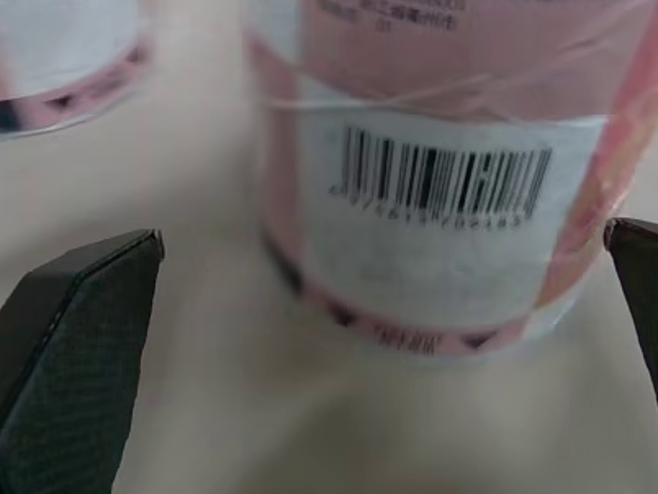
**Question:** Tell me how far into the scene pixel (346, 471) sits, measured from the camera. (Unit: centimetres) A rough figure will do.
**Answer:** 10

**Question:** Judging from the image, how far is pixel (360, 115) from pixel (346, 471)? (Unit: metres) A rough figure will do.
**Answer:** 0.06

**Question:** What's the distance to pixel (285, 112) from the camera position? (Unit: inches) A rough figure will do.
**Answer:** 3

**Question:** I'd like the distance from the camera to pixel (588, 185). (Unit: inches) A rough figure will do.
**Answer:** 3

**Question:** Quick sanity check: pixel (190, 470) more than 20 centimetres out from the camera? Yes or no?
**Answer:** No.

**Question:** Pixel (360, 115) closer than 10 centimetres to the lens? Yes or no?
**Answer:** Yes.

